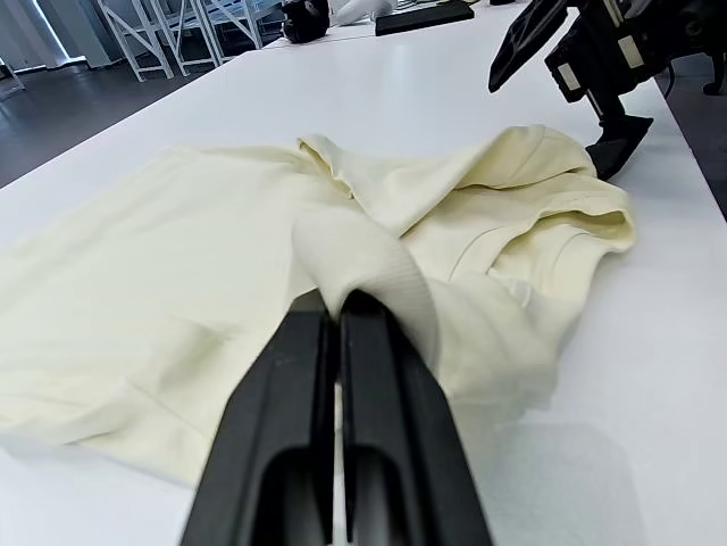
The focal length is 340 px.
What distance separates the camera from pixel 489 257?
0.652 ft

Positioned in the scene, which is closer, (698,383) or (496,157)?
(698,383)

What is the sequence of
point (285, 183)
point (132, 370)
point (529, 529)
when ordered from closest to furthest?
point (529, 529)
point (132, 370)
point (285, 183)

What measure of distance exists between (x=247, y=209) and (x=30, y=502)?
0.239 meters

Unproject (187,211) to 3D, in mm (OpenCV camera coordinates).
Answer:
(-168, -73, 331)

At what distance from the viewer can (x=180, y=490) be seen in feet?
0.497

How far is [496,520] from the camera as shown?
12.8cm

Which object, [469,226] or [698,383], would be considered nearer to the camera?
[698,383]

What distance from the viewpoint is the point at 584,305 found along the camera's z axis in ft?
0.622

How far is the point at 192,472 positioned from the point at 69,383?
109 mm

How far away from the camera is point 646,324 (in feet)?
0.584

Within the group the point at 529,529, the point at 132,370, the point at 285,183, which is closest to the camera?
the point at 529,529

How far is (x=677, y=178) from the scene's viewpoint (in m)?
0.262

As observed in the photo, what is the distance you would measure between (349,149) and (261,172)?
9.9 cm

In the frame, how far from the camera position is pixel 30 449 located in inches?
6.84

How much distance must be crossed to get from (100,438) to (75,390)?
4.4cm

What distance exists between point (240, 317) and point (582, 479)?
19.4cm

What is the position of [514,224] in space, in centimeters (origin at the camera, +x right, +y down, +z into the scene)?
(9.4, -3.9, 21.5)

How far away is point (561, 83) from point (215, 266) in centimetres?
28.7

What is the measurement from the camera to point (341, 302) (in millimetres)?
74

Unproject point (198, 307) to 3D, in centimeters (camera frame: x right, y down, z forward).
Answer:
(-11.3, 1.4, 23.5)

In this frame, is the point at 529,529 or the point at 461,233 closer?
the point at 529,529

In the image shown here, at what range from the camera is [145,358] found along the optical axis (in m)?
0.198
